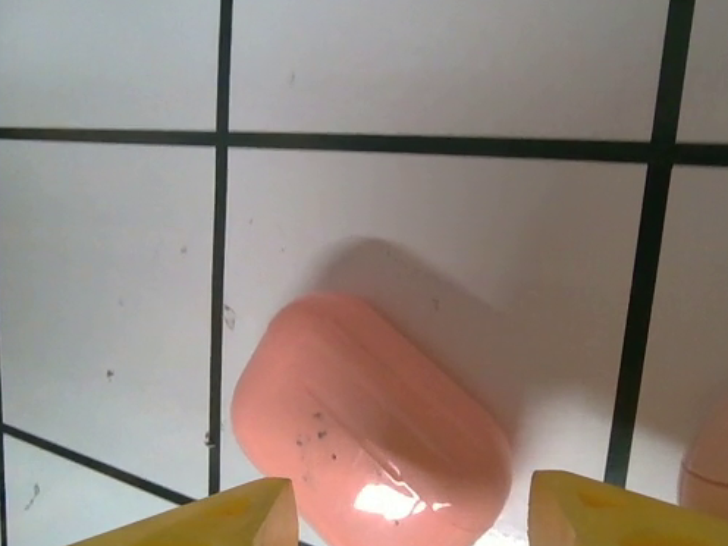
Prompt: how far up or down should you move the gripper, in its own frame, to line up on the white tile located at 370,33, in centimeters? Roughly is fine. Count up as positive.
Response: 7

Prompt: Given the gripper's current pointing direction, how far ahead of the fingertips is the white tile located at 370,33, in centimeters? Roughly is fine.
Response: 7

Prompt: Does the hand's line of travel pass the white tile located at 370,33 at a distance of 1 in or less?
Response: no

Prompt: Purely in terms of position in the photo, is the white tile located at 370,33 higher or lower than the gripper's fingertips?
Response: higher

